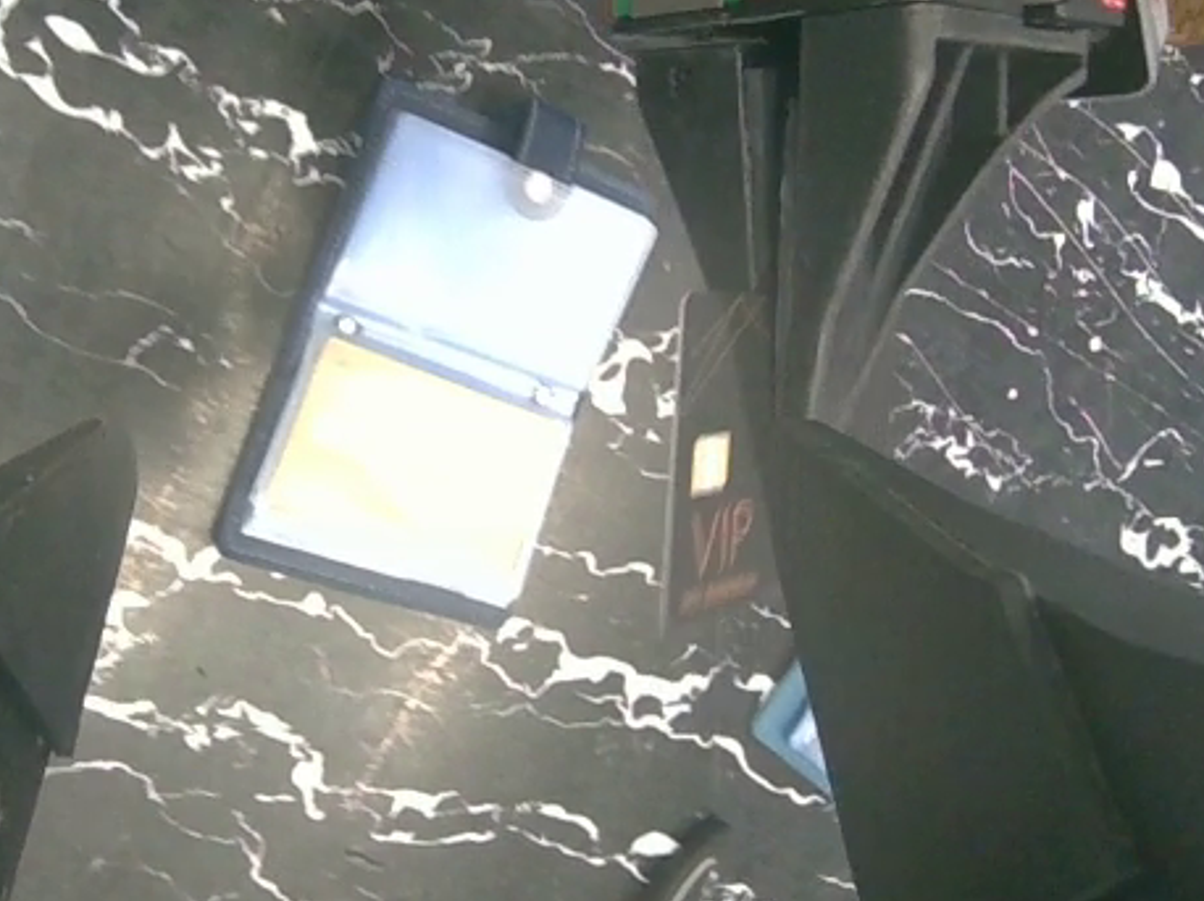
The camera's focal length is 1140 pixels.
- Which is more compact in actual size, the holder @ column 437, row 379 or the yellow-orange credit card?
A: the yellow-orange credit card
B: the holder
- A: the yellow-orange credit card
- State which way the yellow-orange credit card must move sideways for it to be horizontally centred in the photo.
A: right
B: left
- A: right
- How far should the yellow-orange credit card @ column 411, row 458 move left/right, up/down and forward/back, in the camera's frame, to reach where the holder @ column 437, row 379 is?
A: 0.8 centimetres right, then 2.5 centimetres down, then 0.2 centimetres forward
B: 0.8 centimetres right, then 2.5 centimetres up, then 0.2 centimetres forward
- B: 0.8 centimetres right, then 2.5 centimetres up, then 0.2 centimetres forward
